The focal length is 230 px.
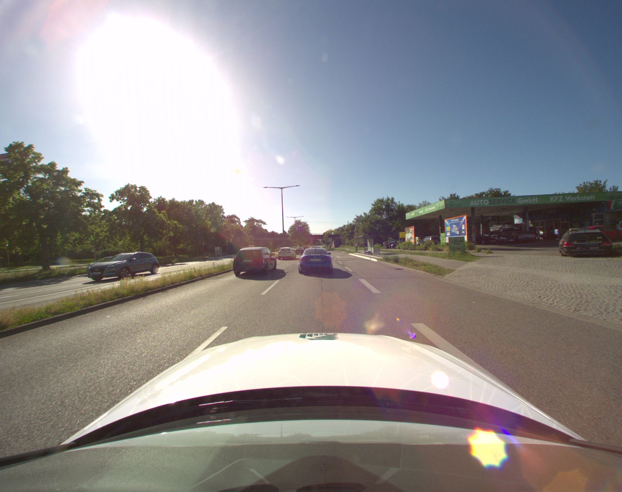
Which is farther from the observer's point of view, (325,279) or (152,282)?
(325,279)

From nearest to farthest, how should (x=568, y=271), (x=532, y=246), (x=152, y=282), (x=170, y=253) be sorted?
(x=152, y=282) → (x=568, y=271) → (x=532, y=246) → (x=170, y=253)

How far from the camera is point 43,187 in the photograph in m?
22.8

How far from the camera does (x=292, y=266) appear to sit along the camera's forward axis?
18.2 metres

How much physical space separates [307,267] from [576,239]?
14627mm

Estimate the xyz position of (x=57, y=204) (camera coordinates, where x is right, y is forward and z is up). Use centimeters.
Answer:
(-2373, 2141, 366)

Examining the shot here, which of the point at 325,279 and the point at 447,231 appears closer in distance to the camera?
the point at 325,279

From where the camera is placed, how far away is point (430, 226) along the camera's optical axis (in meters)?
57.1

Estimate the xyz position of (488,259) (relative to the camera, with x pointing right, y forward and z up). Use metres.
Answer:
(11.36, 15.26, -0.95)

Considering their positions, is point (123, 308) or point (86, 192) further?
point (86, 192)

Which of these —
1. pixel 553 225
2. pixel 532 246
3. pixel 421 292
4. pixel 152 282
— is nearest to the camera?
pixel 421 292

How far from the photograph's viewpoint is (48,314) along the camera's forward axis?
16.7ft

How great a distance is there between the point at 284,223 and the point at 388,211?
3189 centimetres

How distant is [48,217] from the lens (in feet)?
71.0

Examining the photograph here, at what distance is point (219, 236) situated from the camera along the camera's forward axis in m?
56.9

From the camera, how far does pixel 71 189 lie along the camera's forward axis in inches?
905

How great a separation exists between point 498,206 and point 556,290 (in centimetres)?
2847

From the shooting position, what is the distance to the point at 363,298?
22.2 feet

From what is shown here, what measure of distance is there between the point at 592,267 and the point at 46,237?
40.0 metres

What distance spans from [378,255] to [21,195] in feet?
120

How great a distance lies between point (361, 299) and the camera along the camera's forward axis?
6608mm

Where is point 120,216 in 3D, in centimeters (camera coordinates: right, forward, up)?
(-2854, 3404, 400)

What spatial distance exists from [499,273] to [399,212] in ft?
170
